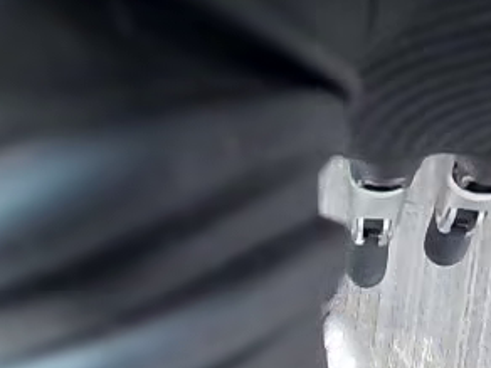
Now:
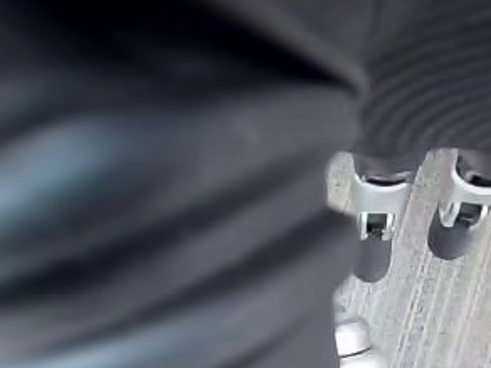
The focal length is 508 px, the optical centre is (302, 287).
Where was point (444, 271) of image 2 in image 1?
out of view
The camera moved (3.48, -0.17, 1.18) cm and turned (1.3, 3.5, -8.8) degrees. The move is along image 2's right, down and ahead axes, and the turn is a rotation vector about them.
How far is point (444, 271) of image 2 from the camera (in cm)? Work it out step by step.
Same point in image 1: out of view, so can't triangulate
Estimated depth: about 58.3 cm
